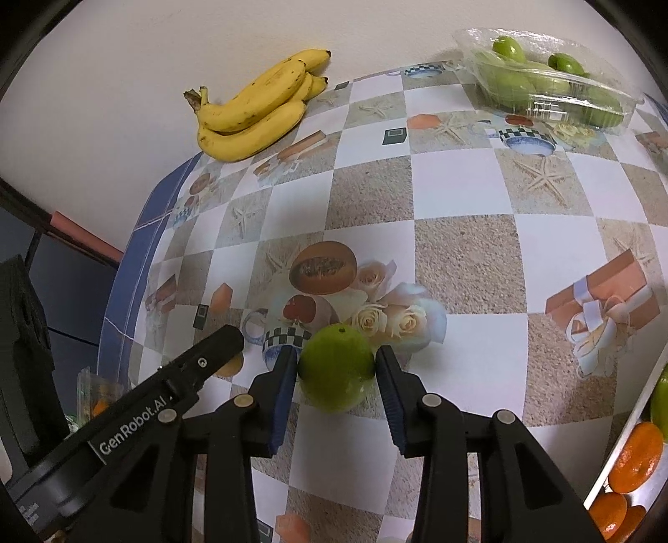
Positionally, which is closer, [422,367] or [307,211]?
[422,367]

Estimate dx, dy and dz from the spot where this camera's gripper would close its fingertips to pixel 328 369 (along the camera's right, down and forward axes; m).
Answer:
(-0.003, -0.002, -0.025)

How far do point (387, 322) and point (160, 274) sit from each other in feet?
1.05

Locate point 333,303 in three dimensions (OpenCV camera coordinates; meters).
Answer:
(0.001, 0.010, 0.166)

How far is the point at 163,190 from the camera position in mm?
459

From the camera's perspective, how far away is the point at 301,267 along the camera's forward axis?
18.7 centimetres

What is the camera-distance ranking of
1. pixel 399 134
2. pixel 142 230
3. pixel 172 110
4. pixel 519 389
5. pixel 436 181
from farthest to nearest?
1. pixel 142 230
2. pixel 172 110
3. pixel 399 134
4. pixel 436 181
5. pixel 519 389

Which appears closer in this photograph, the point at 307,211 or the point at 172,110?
the point at 307,211

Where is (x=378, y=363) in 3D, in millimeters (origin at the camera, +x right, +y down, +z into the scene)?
(20, 34, 109)

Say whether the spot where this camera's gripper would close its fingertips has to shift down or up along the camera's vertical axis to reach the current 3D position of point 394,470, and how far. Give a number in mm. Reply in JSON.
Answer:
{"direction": "down", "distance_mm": 65}

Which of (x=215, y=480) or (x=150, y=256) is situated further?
(x=150, y=256)

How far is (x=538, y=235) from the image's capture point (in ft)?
0.38

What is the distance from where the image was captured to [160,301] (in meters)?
0.28

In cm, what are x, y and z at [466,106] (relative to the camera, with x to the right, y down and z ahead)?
(12.4, -16.8, 16.9)

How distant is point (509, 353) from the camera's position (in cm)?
10.7

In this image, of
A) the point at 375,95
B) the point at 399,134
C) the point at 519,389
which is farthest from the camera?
the point at 375,95

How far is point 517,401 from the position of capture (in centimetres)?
9.7

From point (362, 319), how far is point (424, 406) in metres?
0.08

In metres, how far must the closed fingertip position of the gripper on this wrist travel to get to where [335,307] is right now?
0.04

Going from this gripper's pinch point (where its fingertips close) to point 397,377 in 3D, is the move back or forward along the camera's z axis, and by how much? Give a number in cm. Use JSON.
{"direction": "back", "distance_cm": 3.6}

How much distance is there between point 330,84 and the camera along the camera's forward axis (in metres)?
0.28

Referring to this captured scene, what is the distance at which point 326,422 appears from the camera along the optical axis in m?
0.14

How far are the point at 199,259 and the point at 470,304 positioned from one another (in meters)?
0.26

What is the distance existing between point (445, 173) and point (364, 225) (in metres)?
0.07

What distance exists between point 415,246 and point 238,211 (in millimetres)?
189

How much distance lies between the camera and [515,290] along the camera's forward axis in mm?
115

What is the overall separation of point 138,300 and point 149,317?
0.250 feet
